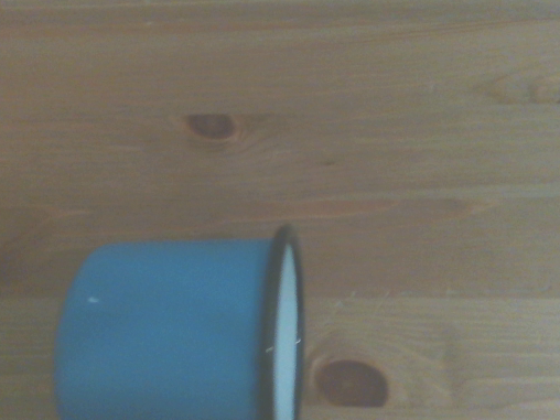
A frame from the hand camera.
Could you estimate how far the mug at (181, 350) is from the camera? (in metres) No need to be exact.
0.22 metres.
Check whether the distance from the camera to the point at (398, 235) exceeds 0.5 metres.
Nope
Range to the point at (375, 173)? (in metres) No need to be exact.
Its depth is about 0.32 metres.
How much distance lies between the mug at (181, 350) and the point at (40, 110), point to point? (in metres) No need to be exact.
That's roughly 0.18 metres.
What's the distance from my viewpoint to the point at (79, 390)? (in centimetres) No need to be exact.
I'd say 22 centimetres.
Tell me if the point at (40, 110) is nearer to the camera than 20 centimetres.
Nope
